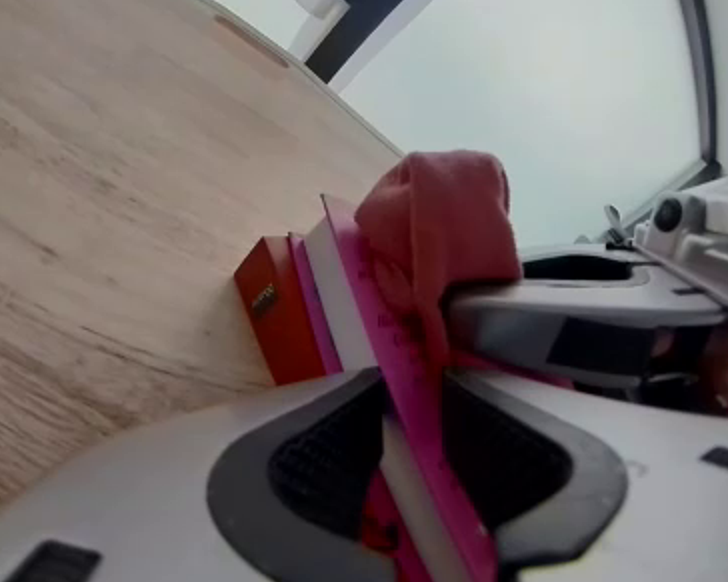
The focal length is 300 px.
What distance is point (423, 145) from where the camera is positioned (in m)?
0.883

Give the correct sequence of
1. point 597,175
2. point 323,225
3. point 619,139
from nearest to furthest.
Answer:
point 323,225
point 619,139
point 597,175

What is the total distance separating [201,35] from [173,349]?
326 mm

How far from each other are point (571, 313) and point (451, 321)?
42 mm

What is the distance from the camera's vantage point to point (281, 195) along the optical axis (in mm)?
212

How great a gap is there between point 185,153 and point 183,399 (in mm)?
144

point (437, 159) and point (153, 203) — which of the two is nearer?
point (437, 159)

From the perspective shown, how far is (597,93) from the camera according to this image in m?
0.703

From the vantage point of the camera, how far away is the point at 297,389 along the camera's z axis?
0.104 m

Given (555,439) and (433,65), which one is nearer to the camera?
(555,439)

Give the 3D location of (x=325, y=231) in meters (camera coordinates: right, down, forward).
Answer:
(-0.017, -0.025, 0.128)

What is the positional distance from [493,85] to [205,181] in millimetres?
902

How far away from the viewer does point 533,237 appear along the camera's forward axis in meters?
1.307

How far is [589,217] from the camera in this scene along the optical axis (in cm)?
122.6

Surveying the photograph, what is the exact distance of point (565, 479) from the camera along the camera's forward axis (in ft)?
0.178

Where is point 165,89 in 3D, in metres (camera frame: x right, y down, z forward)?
(-0.155, -0.140, 0.176)

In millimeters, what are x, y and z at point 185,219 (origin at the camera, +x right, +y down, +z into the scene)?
(-97, -35, 151)

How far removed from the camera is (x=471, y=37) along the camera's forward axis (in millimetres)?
594

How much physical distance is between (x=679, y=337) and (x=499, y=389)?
0.072 m

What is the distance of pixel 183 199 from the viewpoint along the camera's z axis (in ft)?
0.509

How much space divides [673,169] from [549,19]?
3.865 feet

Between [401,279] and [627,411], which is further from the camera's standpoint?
[401,279]

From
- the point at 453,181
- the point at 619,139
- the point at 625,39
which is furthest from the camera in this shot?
the point at 619,139
